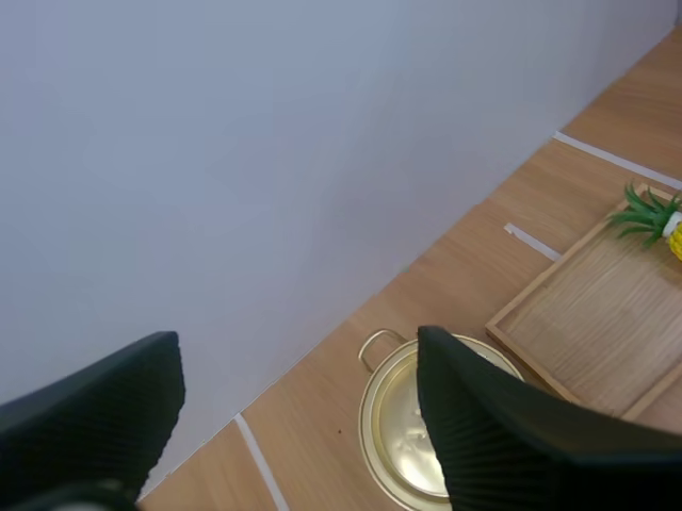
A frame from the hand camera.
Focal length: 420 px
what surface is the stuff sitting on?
A brown wood-grain surface with a few strips of white tape on it.
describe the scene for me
Two dark gripper fingers reach in from the bottom over a wood-grain surface next to a plain pale area. A shiny gold-toned round metal item with a loop handle is partly hidden by the right finger. At the right edge there's a shallow wooden tray, with a yellow item with green spiky leaves partly in view.
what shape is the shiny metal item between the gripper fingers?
It's round, with a loop handle on its rim.
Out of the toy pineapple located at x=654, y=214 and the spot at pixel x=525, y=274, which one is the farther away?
the spot at pixel x=525, y=274
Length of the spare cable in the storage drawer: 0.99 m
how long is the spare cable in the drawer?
0.99 m
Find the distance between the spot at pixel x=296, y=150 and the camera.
38.6 cm
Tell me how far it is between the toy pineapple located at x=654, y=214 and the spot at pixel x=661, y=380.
16.9 cm
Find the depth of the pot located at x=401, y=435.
40.4 cm
